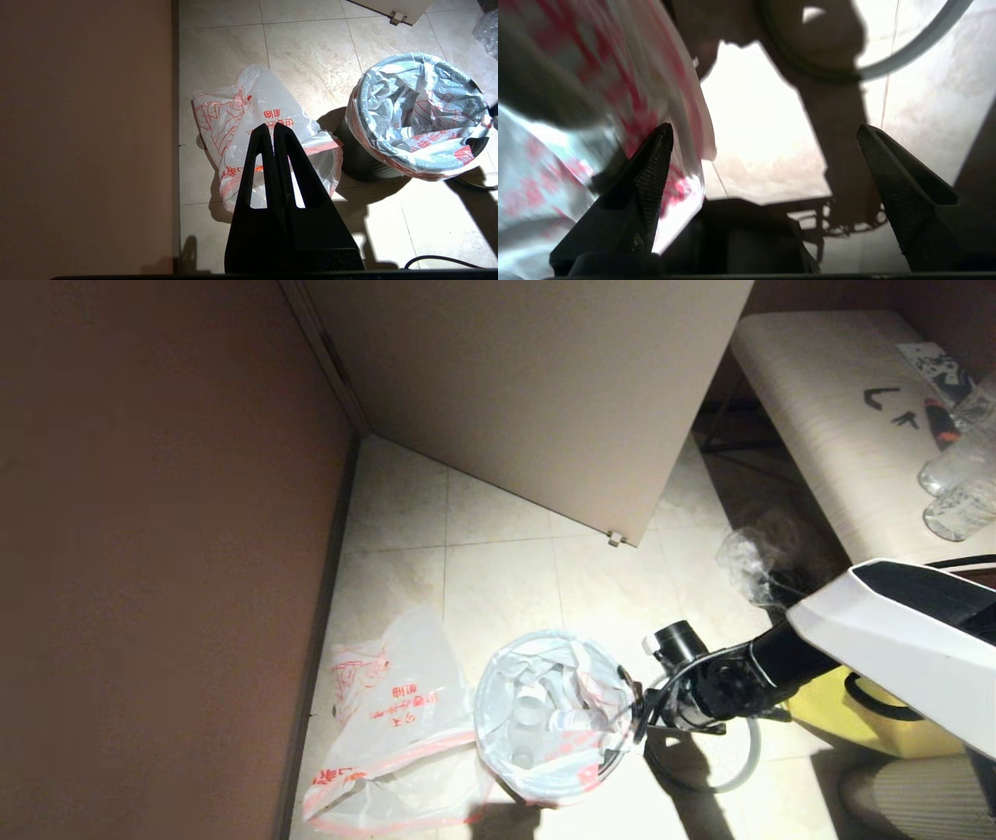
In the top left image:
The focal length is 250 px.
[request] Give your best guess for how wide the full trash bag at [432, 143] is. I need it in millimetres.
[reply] 242 millimetres, roughly.
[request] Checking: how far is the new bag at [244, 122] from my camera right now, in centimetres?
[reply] The camera is 57.5 centimetres from the new bag at [244, 122].
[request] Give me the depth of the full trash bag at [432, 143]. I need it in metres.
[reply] Looks like 0.452 metres.
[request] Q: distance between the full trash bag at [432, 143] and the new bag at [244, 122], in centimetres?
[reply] Looks like 36.7 centimetres.
